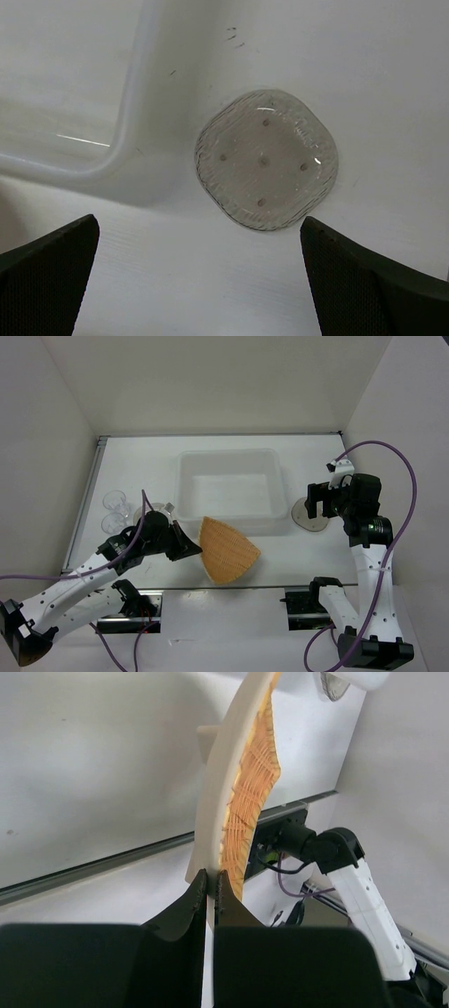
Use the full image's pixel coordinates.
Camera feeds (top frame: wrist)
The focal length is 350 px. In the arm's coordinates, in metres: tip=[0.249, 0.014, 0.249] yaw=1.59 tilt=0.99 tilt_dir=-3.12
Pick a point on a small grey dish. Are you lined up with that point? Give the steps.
Small grey dish: at (266, 158)
Where the gripper would land if lowered straight down: (208, 221)
Error right in the image ≈ 0.064 m
Error up in the image ≈ 0.070 m
Image right, in the arm's axes = (cos(yaw), sin(yaw)) = (cos(1.59), sin(1.59)) = (-0.019, 1.000)
Image up, in the arm's axes = (-sin(yaw), cos(yaw)) = (-1.000, -0.019)
Move = error right × image right + error up × image up = 0.064 × (-0.019, 1.000) + 0.070 × (-1.000, -0.019) = (-0.071, 0.063) m
New position = tip + move = (0.249, 0.014) + (-0.071, 0.063) = (0.178, 0.077) m
Length of the move = √((-0.071)² + 0.063²) = 0.095 m
Lined up (within 0.02 m)? 0.095 ≥ 0.02, so no
